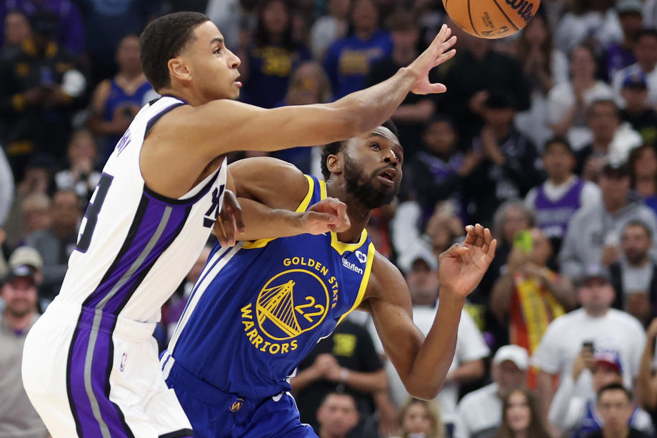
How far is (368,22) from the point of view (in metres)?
28.4

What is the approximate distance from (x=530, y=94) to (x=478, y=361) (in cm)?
594

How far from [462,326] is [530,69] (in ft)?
22.2

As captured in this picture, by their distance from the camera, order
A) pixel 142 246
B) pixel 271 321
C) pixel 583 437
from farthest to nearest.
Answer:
pixel 583 437, pixel 271 321, pixel 142 246

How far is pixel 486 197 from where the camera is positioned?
25.7m

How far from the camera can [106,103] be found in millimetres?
27621

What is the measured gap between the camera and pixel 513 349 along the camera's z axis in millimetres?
21508

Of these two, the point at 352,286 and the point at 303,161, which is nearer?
the point at 352,286

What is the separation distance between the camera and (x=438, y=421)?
2055 cm

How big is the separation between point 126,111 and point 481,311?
5401 mm

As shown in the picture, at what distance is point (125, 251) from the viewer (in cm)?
975

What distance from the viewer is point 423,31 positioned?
28445mm

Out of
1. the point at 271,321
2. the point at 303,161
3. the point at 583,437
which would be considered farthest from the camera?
the point at 303,161

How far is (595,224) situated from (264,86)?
5890 millimetres

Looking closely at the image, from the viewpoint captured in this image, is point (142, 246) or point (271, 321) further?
point (271, 321)

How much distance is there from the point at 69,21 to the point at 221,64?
64.3 feet

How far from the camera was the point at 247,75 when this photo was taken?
2875 centimetres

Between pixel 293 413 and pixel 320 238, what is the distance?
889 millimetres

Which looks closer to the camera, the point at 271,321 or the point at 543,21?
the point at 271,321

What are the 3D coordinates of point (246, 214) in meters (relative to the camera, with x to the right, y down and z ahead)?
(-0.37, -0.02, 11.19)

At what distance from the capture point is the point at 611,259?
23.5 metres

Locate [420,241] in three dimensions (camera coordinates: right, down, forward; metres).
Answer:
(0.89, 0.22, 23.80)

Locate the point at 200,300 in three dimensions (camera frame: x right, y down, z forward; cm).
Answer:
(-61, 39, 1170)
